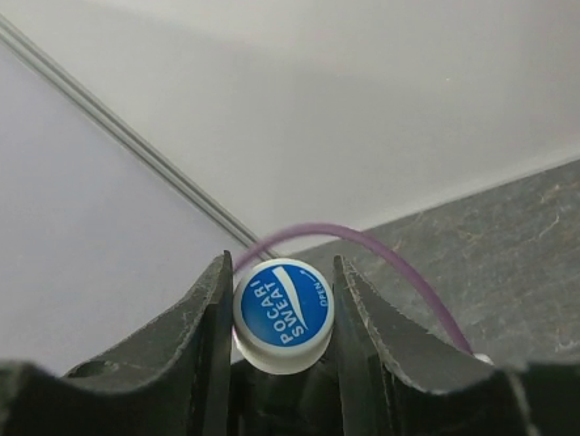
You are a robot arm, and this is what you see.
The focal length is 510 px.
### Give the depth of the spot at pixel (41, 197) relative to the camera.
0.925 m

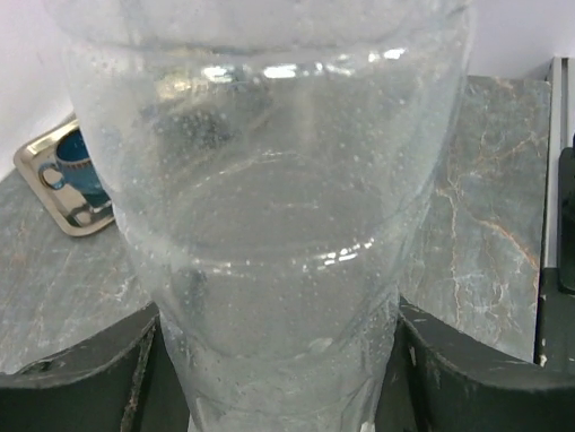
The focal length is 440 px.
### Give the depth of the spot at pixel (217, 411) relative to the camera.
0.075 m

